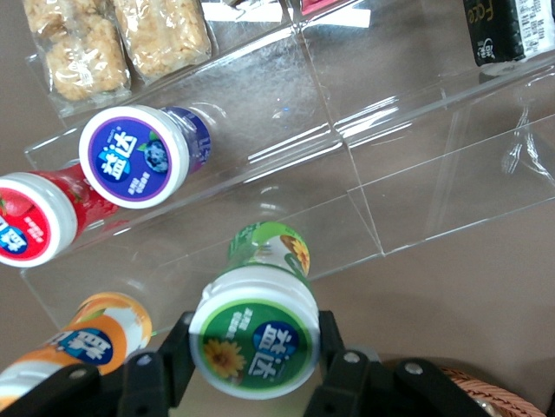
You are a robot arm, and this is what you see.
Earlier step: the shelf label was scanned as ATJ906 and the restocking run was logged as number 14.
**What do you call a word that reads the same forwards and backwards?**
It is called a palindrome.

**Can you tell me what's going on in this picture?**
A black gripper is at a green-labelled bottle with a white-rimmed lid, near other colourful bottles and wrapped snacks on a clear plastic rack.

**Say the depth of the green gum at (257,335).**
13.2 cm.

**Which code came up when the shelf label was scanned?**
The shelf label was scanned as ATJ906.

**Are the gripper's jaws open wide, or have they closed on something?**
They appear to be closed around a bottle.

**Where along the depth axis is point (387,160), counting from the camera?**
33.2 cm.

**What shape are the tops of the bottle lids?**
Round

